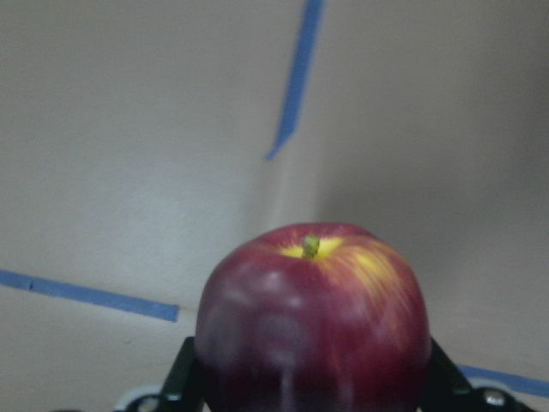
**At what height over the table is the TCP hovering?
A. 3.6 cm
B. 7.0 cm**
B

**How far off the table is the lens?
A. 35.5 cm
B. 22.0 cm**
B

